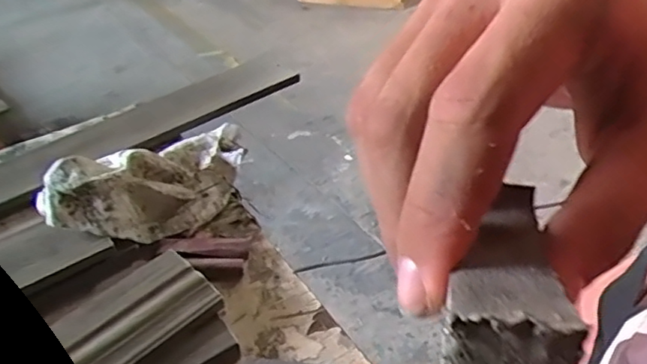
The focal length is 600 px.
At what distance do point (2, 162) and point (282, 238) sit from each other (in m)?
1.184

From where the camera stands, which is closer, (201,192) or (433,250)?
(433,250)

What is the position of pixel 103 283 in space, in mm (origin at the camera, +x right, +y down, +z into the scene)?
(-213, 99, 581)

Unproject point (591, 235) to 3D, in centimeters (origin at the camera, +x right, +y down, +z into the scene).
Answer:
(6.3, 1.3, 14.2)

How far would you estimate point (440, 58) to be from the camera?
5.72 inches

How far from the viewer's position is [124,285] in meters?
0.515

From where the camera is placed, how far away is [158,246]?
587 millimetres

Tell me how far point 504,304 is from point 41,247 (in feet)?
1.755

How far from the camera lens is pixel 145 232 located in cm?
59.6

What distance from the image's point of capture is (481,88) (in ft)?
0.407

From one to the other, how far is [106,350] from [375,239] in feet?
4.714

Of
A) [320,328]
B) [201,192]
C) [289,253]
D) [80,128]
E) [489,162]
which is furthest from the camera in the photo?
[289,253]

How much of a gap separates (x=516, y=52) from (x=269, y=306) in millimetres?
444

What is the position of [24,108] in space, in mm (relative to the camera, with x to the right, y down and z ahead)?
(-1302, -319, 2611)

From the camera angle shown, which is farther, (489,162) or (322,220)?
(322,220)

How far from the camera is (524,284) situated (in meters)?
0.122

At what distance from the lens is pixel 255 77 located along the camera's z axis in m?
0.835

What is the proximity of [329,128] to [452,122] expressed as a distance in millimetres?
2226

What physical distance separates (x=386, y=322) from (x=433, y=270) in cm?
151.8

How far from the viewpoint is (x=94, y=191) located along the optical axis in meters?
0.565

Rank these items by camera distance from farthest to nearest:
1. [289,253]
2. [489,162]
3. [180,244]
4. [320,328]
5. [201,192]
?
[289,253]
[201,192]
[180,244]
[320,328]
[489,162]

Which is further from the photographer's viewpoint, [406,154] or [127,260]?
[127,260]

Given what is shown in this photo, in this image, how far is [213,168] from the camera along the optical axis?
2.123ft
